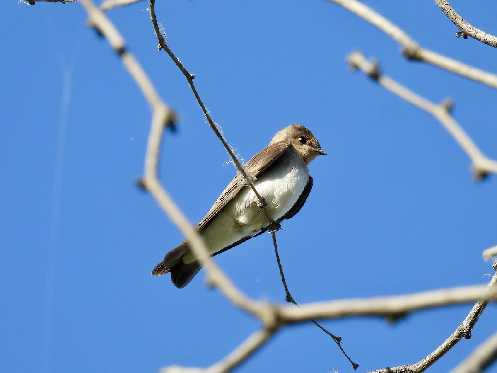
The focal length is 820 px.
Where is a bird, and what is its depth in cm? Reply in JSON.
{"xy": [244, 204], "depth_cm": 45.3}
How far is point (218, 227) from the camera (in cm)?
45.9
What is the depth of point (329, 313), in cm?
19.9
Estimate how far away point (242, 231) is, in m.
0.461
